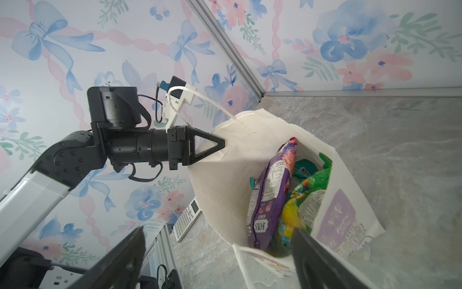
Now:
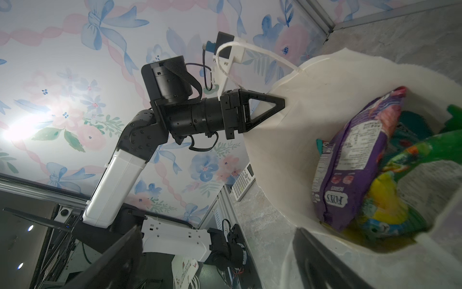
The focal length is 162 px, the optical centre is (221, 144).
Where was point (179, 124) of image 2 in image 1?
[120, 150]
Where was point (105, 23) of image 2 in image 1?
[51, 38]
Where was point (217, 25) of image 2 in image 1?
[174, 70]
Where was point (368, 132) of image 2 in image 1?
[278, 169]
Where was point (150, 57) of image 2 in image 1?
[100, 82]
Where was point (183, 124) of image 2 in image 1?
[126, 150]
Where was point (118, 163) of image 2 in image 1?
[29, 188]
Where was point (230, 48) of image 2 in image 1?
[181, 90]
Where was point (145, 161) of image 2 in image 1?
[69, 188]
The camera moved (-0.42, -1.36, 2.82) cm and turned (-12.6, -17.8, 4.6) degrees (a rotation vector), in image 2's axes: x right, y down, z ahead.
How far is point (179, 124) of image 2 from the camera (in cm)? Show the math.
In image 1: (120, 150)
Lens distortion: small
With the camera's turn undone = (120, 150) rotated by (12.6, 17.8, -4.6) degrees = (179, 121)
Parallax in y = 121 - 124 = -3 px, too small to triangulate
Depth by eye: about 28.3 cm
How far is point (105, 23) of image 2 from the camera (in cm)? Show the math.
In image 1: (51, 38)
Lens distortion: small, but non-square pixels can throw off triangulation
Depth by eye: about 46.3 cm
